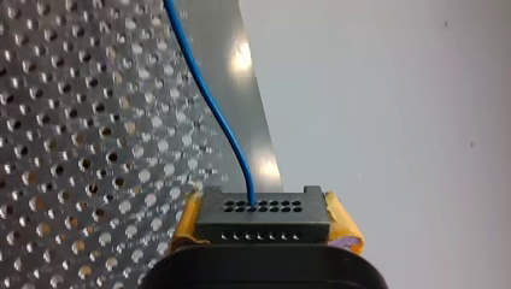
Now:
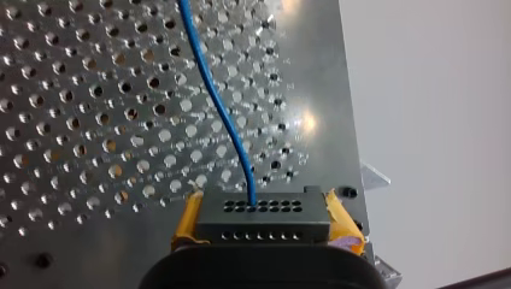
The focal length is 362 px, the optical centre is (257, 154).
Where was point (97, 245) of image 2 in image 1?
out of view
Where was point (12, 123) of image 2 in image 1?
out of view
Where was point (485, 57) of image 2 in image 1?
[401, 131]
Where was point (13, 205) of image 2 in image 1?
out of view
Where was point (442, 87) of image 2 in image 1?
[367, 161]
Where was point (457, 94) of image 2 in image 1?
[381, 166]
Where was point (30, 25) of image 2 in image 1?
out of view
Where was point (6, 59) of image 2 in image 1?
out of view
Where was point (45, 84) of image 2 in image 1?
out of view
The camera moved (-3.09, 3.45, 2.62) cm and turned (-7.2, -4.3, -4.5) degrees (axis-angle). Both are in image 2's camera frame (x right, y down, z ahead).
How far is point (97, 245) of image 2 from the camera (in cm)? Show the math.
Same point in image 1: out of view, so can't triangulate
Estimated depth ≈ 27.2 cm
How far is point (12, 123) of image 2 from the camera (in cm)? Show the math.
Same point in image 1: out of view, so can't triangulate
Estimated depth ≈ 25.2 cm
